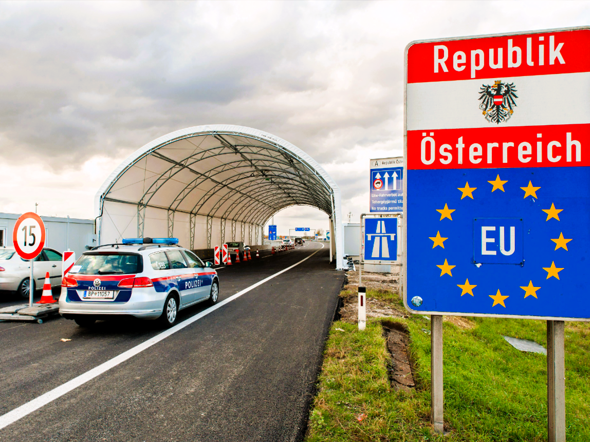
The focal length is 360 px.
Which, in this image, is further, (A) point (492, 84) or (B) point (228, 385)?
(B) point (228, 385)

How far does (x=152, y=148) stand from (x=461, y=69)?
59.3ft

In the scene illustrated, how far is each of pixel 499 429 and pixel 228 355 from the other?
3392mm

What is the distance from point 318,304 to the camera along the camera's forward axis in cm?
927

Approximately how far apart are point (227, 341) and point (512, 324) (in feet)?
23.3

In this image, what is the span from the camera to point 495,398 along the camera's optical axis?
158 inches

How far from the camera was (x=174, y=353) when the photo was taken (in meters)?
5.24

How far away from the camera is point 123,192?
20.7 m

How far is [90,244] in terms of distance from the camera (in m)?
21.0

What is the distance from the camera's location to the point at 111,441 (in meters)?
2.94

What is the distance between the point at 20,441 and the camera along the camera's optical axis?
114 inches

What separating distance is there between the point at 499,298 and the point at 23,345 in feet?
21.8

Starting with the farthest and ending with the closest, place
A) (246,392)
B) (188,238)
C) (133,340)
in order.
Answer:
(188,238) → (133,340) → (246,392)

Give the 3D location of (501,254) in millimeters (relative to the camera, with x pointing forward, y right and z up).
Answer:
(2859, 1629, -264)

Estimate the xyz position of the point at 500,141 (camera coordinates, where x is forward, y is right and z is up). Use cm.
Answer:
(285, 161, 63)

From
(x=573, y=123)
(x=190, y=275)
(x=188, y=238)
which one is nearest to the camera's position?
(x=573, y=123)

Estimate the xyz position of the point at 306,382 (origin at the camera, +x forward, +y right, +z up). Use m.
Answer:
(4.17, 0.12, -1.89)

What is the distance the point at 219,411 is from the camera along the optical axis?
347 centimetres

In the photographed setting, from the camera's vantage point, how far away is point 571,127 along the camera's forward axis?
275cm

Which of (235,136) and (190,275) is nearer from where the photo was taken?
(190,275)

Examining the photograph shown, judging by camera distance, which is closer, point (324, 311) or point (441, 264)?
point (441, 264)

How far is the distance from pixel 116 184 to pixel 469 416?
2022 centimetres

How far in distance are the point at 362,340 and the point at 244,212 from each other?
3969 cm
